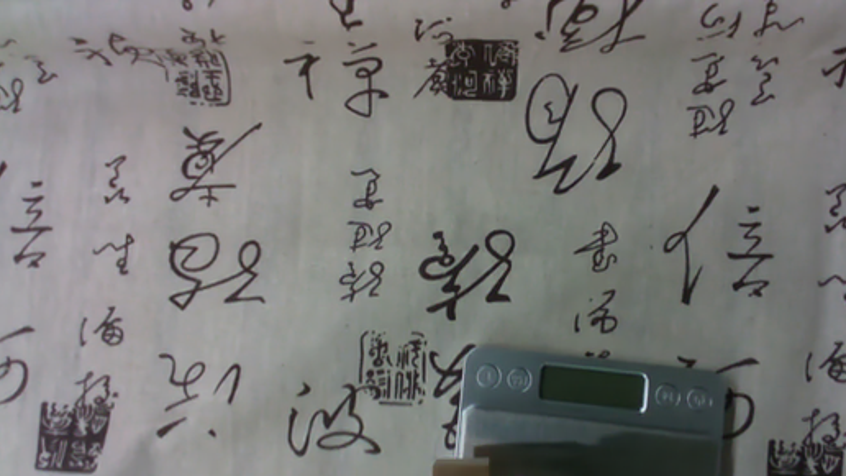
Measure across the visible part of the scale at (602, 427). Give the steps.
True span ≈ 10.1 cm
Edge pixels: (462, 428), (719, 457)
Span in pixels = √((719 − 462)² + (457 − 428)²) = 259 px
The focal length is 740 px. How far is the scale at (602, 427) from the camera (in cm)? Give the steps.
Distance from the camera = focal length × true span ÷ span in pixels = 740 × 10.1 ÷ 259 = 28.9 cm
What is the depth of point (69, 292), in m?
0.314
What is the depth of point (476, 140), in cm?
31.2
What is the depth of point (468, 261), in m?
0.305
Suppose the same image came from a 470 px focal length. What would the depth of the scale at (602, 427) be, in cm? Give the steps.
Distance from the camera = focal length × true span ÷ span in pixels = 470 × 10.1 ÷ 259 = 18.3 cm
